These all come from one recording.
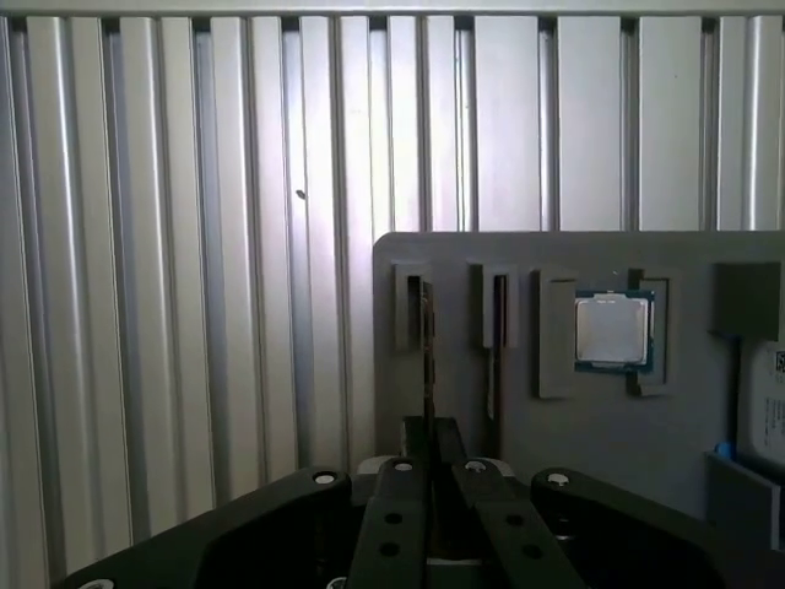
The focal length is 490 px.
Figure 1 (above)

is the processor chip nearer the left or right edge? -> right
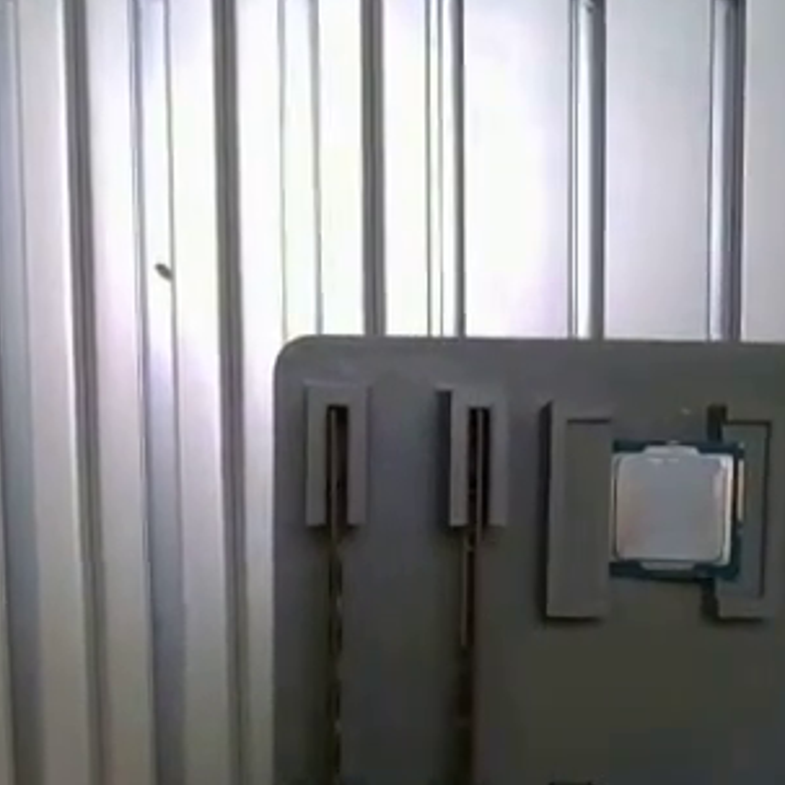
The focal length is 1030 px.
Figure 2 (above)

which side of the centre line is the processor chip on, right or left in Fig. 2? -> right
